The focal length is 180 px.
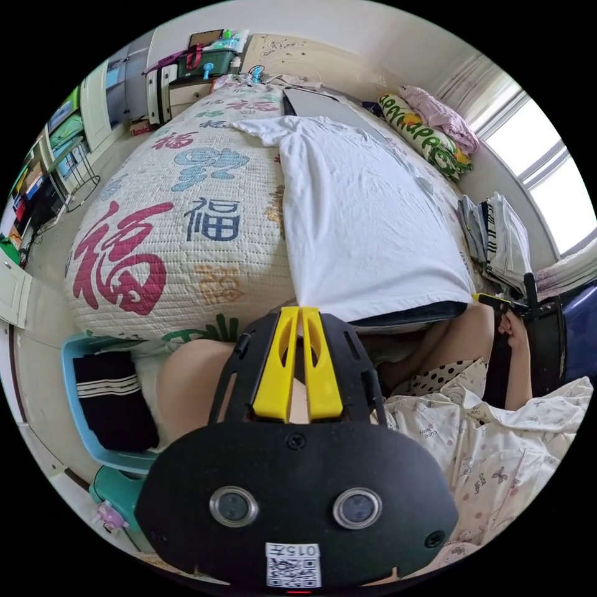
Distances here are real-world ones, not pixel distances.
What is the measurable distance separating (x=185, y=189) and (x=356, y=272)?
35.4 centimetres

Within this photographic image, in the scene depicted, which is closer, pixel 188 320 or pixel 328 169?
pixel 188 320

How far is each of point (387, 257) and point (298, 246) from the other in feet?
0.611

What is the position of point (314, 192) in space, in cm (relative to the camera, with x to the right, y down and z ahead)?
(2.6, -23.0, 31.7)

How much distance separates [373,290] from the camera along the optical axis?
0.296 m

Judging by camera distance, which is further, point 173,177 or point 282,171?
point 282,171

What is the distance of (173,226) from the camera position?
0.704 feet

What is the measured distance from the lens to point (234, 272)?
0.242 metres

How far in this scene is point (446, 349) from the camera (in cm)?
47.3

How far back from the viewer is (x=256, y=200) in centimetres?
28.0

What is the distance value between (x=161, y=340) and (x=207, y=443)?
1.111 feet

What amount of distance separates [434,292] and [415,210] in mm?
264

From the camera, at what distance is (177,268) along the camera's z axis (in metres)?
0.212

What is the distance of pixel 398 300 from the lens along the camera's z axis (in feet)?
1.016

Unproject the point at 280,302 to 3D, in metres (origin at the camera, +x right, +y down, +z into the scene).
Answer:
(-0.037, -0.003, 0.293)

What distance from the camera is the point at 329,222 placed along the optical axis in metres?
0.300

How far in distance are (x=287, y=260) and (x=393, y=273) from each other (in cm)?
20.9

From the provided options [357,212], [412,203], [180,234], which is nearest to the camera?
[180,234]

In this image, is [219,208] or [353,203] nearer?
[219,208]

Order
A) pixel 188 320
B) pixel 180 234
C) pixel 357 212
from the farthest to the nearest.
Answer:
pixel 357 212 → pixel 188 320 → pixel 180 234

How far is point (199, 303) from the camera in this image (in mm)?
255

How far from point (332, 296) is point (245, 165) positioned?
1.150 feet

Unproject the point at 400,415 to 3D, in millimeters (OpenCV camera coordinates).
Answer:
(248, 279, 346)
